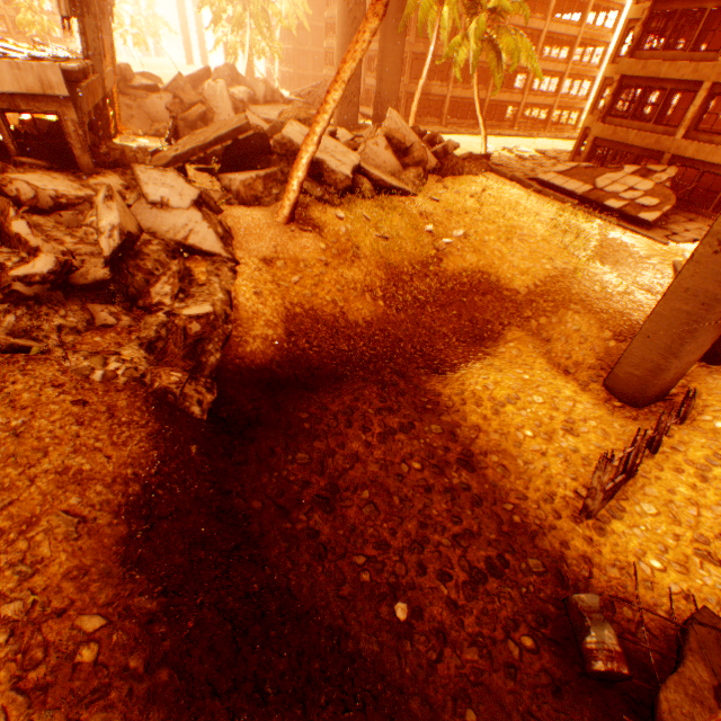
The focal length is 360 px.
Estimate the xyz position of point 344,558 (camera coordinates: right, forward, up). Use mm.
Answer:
(-269, 5941, -3258)

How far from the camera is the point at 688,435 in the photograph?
9.28m

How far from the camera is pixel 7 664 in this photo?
352 centimetres

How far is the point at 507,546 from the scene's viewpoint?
666 cm

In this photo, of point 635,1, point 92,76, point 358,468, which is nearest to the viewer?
point 358,468

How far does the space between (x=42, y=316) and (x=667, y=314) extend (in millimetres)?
13307

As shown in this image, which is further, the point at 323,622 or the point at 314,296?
the point at 314,296

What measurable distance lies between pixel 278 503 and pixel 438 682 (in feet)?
11.4

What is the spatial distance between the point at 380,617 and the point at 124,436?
4799 millimetres

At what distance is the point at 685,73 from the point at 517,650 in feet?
85.9

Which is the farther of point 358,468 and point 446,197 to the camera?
point 446,197

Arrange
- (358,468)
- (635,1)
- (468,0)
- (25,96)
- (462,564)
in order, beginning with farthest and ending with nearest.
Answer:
(635,1) → (468,0) → (25,96) → (358,468) → (462,564)

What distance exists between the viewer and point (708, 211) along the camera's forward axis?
18156mm

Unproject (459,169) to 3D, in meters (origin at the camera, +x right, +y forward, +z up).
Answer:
(5.14, 18.78, 9.95)

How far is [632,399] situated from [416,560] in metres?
7.86

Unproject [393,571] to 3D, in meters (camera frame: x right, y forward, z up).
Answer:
(0.54, 5.91, -3.46)

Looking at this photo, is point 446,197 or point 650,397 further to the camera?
point 446,197

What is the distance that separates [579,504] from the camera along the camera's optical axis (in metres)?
7.73

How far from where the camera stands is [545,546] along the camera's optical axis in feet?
22.3

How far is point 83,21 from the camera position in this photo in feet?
37.7

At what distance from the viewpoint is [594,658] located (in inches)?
190

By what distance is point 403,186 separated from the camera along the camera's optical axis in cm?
1427

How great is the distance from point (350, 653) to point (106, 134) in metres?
19.1
